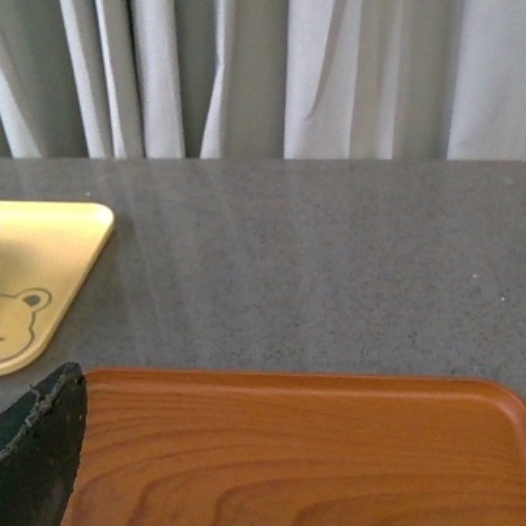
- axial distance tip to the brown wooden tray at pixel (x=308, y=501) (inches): 6
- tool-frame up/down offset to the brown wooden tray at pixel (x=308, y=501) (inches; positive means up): -9
